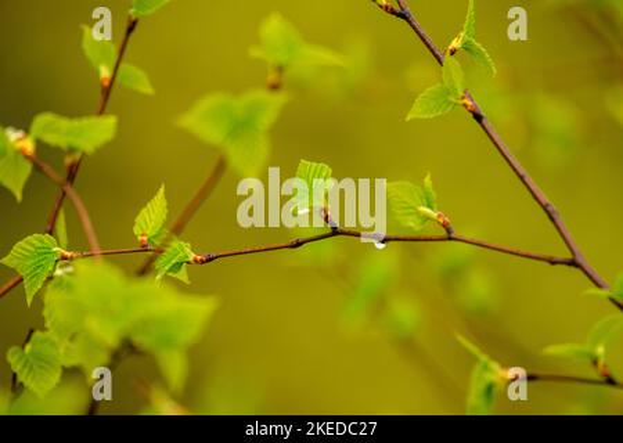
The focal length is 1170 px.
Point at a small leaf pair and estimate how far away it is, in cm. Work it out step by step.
Pixel: (237, 126)
Edges: (184, 114), (267, 133)
Size in the image = √((267 − 184)² + (133 − 114)²) = 85 px
Actual size ≈ 2.3 cm
Depth = focal length × actual size ÷ size in the image = 1170 × 2.3 ÷ 85 = 31.7 cm
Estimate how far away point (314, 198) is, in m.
0.263
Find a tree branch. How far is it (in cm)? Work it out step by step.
Pixel: (72, 198)
Edges: (33, 154), (100, 251)
Size in the image = √((100 − 33)² + (251 − 154)²) = 118 px
Actual size ≈ 2.9 cm
Depth = focal length × actual size ÷ size in the image = 1170 × 2.9 ÷ 118 = 28.8 cm
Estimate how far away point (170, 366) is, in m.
0.284
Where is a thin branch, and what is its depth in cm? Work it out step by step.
Pixel: (327, 237)
Edges: (65, 258), (572, 262)
Size in the image = √((572 − 65)² + (262 − 258)²) = 507 px
Actual size ≈ 11.3 cm
Depth = focal length × actual size ÷ size in the image = 1170 × 11.3 ÷ 507 = 26.1 cm
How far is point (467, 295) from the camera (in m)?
0.425
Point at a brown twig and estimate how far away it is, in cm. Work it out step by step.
Pixel: (191, 206)
Edges: (140, 274), (226, 161)
Size in the image = √((226 − 140)² + (274 − 161)²) = 142 px
Actual size ≈ 3.9 cm
Depth = focal length × actual size ÷ size in the image = 1170 × 3.9 ÷ 142 = 32.1 cm
